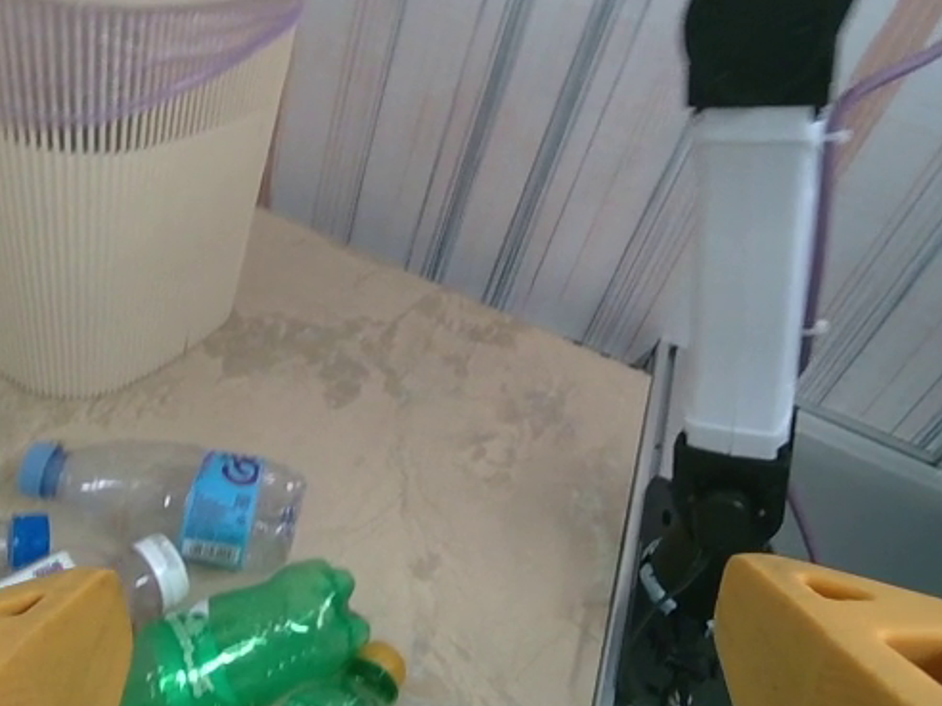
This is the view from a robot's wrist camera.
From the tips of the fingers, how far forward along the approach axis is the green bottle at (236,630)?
0.19 meters.
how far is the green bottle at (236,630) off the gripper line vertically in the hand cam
Down 0.22 meters.
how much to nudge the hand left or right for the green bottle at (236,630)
Left 0.09 meters.
